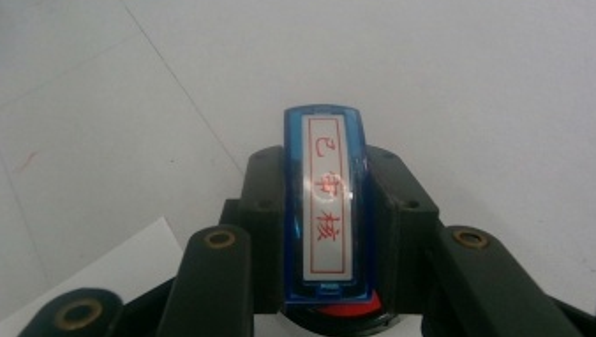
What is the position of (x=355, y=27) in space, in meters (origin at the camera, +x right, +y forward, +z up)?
(0.030, 0.203, 0.075)

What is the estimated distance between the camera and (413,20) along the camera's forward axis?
20.3 centimetres

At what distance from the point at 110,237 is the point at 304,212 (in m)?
0.11

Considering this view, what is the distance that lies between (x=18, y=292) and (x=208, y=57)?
0.14 metres

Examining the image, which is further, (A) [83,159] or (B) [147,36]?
(B) [147,36]

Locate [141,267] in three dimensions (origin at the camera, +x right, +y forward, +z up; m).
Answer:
(-0.065, 0.158, -0.041)

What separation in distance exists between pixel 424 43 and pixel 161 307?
0.593ft

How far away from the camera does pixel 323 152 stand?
0.309 feet

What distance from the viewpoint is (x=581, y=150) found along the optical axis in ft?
0.56

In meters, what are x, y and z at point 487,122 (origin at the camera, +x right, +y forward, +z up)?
(0.087, 0.177, 0.021)

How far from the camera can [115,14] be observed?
214mm

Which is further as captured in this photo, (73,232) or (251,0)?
(251,0)

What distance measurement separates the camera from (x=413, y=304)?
0.08m

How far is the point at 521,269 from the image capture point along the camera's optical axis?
6.4 centimetres

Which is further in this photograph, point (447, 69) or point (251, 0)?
point (251, 0)

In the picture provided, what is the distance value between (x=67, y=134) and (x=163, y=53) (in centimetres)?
6.3

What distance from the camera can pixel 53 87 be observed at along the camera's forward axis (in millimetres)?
196

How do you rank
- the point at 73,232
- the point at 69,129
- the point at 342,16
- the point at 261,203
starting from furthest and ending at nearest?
the point at 342,16
the point at 69,129
the point at 73,232
the point at 261,203

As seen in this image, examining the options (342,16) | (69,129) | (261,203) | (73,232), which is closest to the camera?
(261,203)

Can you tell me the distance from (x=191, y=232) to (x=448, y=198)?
0.11 m

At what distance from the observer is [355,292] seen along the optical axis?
0.288 ft

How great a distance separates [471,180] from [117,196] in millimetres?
156

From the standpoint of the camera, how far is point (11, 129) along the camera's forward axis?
187 mm
